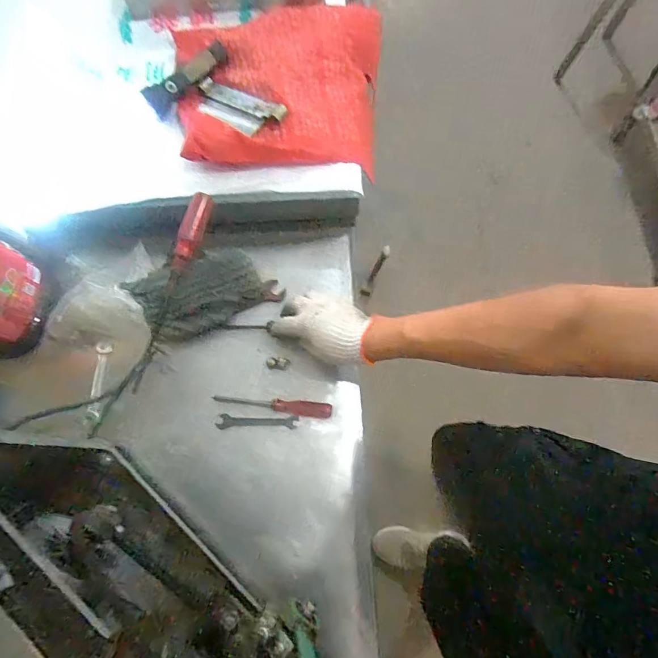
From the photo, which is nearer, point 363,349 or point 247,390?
point 363,349

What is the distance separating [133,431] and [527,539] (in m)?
0.524

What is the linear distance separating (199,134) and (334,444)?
0.486 metres

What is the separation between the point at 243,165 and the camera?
24.68 inches

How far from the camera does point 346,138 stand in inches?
26.53

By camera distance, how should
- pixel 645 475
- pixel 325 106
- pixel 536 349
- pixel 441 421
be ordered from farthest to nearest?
pixel 441 421 → pixel 325 106 → pixel 645 475 → pixel 536 349

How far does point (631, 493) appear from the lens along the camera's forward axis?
1.445 ft

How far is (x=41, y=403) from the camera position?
0.581m

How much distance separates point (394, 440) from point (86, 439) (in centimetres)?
60.2

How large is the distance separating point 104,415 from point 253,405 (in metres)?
0.205

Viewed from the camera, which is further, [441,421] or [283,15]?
[441,421]

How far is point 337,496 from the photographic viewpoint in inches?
22.20

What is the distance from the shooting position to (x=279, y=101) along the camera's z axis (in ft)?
2.070

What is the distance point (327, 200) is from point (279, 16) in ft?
1.092

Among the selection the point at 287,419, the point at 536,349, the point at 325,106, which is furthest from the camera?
the point at 325,106

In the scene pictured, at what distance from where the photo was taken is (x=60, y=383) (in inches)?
23.79

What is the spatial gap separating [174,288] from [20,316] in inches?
8.35

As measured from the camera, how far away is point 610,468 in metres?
0.474

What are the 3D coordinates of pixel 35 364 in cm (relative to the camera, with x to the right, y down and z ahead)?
(-41.6, 5.0, 58.9)

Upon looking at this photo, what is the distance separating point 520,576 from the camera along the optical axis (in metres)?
0.462

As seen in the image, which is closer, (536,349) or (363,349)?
(536,349)

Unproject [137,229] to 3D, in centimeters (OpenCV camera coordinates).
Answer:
(-30.3, -15.7, 65.7)

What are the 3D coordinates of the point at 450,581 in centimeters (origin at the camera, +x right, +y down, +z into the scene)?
(14.3, 29.9, 49.2)
